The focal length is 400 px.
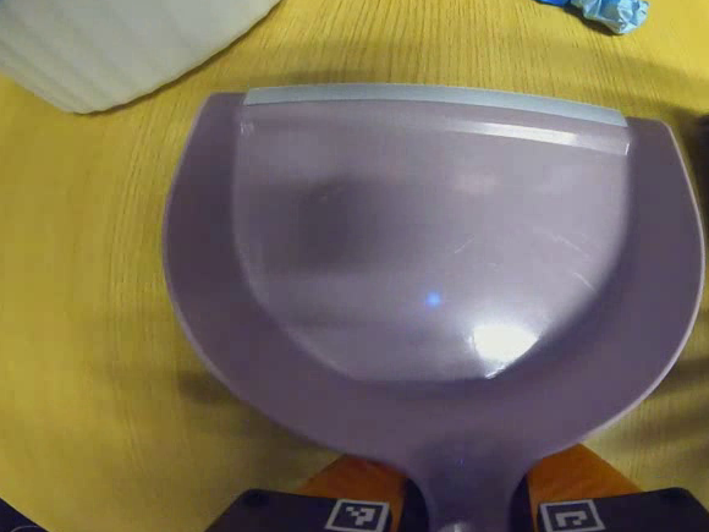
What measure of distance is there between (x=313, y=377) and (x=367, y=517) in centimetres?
6.9

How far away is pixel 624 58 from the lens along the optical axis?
0.590 feet

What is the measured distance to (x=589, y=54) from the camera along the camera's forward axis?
0.183 m

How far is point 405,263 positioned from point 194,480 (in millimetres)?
168

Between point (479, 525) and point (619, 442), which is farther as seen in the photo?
point (619, 442)

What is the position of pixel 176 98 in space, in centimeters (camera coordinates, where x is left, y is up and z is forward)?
(11.1, 10.7, 19.3)

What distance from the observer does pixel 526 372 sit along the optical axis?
134 millimetres

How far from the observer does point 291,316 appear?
154mm

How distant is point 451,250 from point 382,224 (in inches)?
1.20

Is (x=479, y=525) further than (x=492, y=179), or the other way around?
(x=492, y=179)

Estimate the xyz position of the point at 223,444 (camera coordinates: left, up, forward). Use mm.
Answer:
(71, -95, 168)

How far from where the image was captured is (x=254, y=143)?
6.41 inches

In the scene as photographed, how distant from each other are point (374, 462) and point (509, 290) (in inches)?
3.60

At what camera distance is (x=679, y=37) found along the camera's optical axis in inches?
7.03

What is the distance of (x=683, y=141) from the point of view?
0.558ft

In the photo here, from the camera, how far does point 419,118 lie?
0.152m

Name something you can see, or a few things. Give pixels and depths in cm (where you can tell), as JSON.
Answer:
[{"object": "table", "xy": [49, 321]}, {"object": "dustpan", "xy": [429, 248], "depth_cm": 15.4}]
